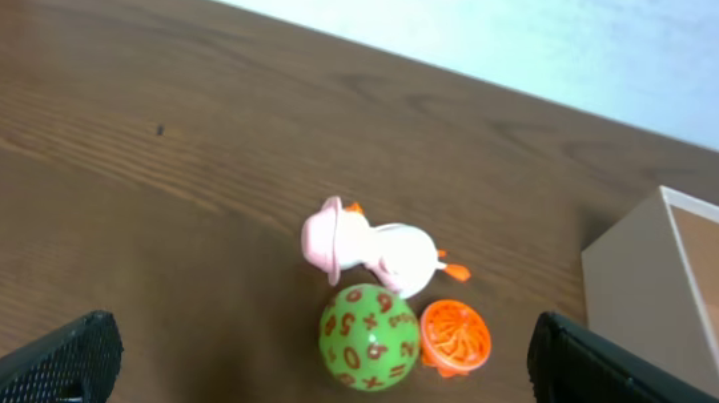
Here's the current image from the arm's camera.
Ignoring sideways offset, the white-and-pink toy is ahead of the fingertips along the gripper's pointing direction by twenty-one centimetres.
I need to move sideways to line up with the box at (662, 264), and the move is twenty-five centimetres right.
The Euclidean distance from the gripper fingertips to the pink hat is twenty-four centimetres.
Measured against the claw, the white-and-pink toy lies right.
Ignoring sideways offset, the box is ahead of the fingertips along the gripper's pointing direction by nineteen centimetres.
